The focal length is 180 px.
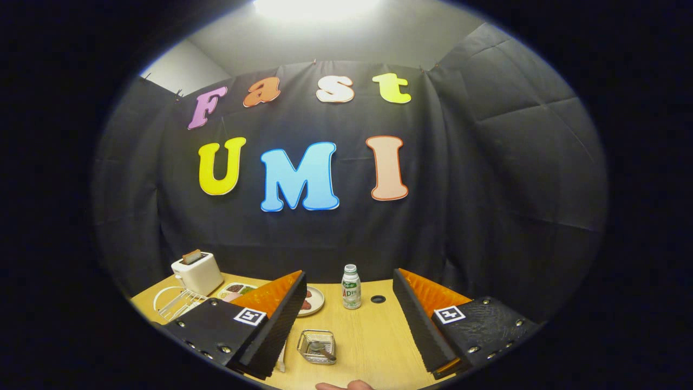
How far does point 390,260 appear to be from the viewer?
71.4 cm

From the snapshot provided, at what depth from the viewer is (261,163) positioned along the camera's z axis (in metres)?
0.672

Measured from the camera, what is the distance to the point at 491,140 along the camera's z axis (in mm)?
467

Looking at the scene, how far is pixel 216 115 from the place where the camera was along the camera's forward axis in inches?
24.83

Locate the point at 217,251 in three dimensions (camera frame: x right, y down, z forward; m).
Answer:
(-0.676, 0.285, 0.670)

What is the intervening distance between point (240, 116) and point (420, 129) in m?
0.871

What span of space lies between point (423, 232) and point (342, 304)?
47.3cm

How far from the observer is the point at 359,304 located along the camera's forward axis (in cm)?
49.2

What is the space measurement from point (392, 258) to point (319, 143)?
2.070 feet

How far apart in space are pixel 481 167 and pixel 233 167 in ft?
3.417

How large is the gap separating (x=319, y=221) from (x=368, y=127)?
0.493m

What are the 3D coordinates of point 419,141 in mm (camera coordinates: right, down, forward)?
(294, -302, 693)

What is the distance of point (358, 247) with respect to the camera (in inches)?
27.54

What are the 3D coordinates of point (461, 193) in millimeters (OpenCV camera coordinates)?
(463, -41, 647)

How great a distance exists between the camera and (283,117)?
66.5 centimetres

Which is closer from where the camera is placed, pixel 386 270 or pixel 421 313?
pixel 421 313

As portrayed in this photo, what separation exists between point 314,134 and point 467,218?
0.748 metres

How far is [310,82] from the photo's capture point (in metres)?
0.661

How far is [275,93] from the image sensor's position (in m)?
0.655

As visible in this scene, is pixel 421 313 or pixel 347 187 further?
pixel 347 187
